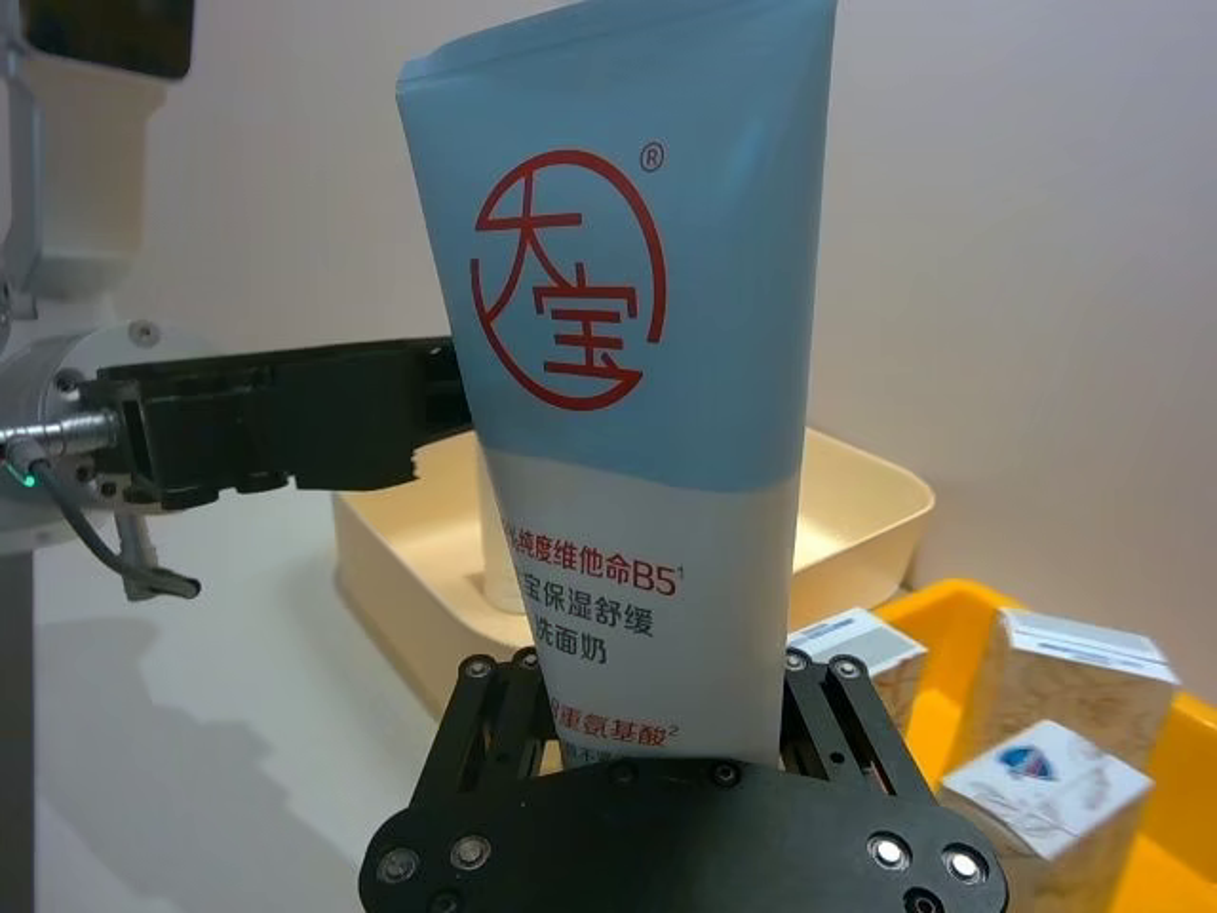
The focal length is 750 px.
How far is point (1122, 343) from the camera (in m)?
0.397
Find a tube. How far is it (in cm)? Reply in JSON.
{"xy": [618, 153], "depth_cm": 9.4}
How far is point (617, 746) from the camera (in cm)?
12.9
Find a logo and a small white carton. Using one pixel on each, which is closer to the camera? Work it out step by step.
Logo: at (577, 303), depth ≈ 10.4 cm
Small white carton: at (856, 632), depth ≈ 29.4 cm
Comparison: 10.4 < 29.4
Closer to the camera: logo
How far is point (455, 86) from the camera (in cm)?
10.1
